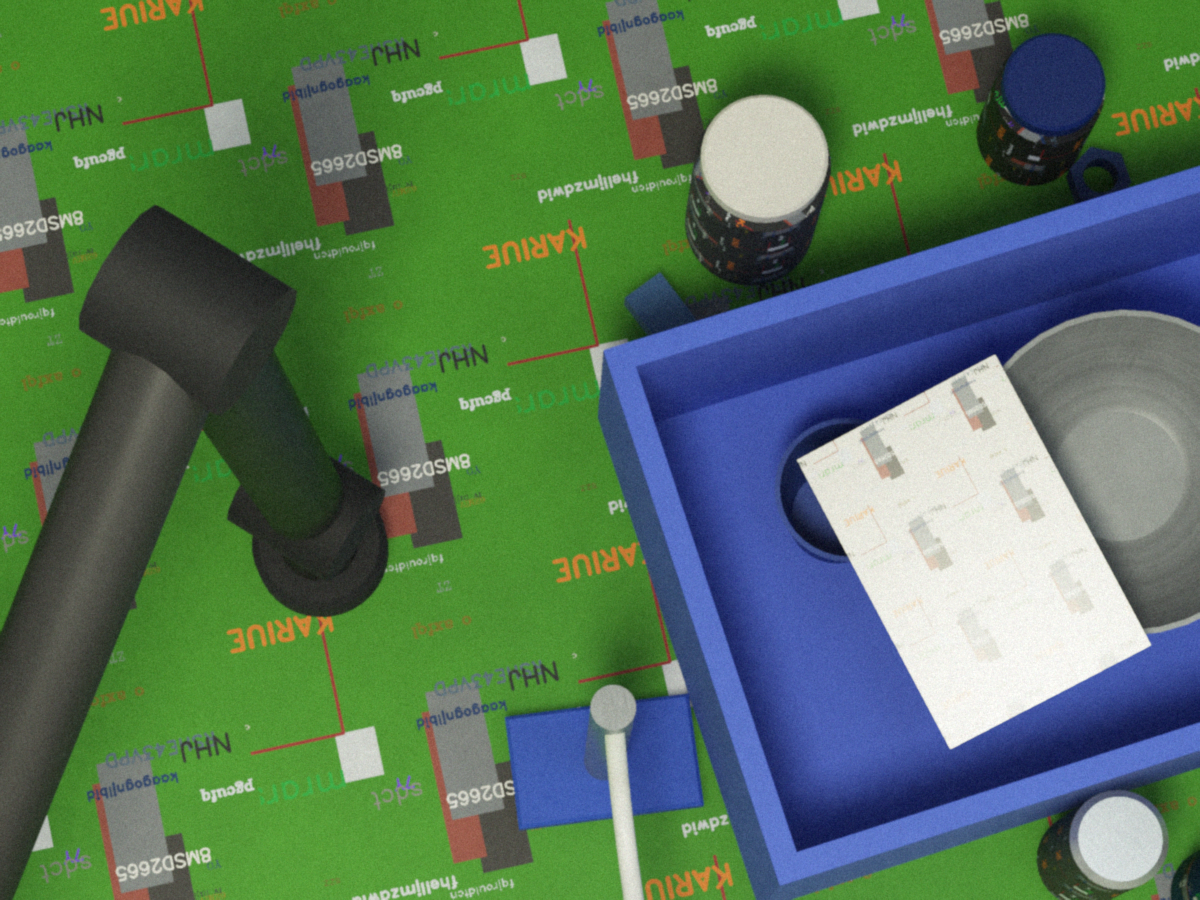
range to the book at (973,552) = 189 cm.
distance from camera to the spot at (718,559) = 202 cm.
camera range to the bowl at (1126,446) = 196 cm.
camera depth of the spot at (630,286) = 206 cm.
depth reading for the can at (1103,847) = 186 cm.
